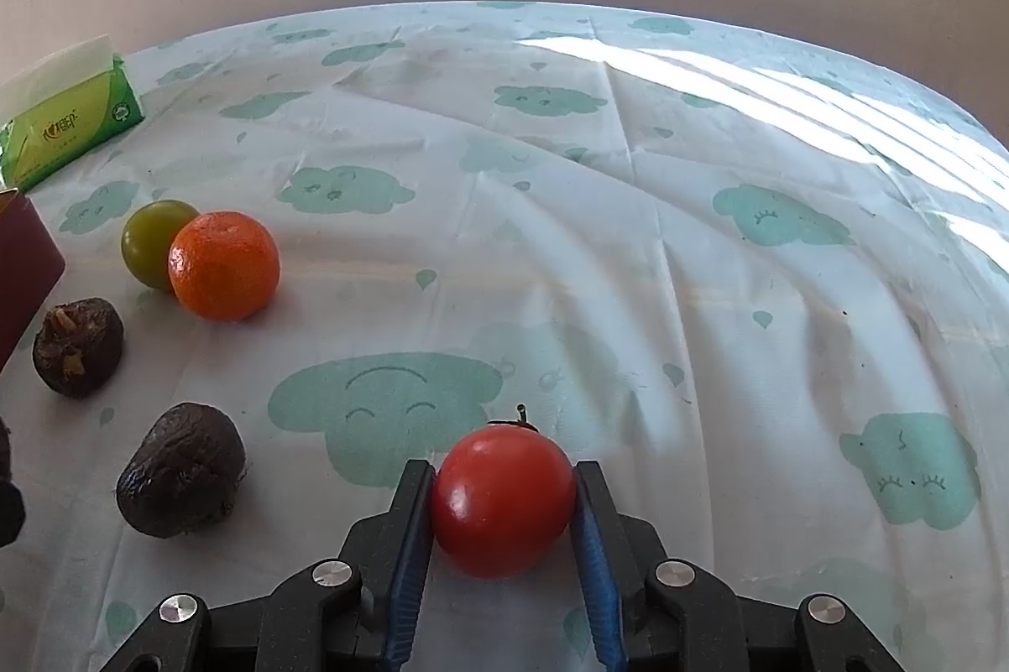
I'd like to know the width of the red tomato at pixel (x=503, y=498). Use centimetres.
That'd be about 3 cm.
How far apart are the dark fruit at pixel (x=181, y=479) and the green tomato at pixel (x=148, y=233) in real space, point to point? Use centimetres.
The distance is about 11 cm.
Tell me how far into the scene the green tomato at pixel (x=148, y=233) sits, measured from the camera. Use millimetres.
160 mm from the camera.
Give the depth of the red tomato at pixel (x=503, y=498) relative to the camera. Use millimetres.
About 98 mm.
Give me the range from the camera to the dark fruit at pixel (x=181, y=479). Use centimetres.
10 cm or so.
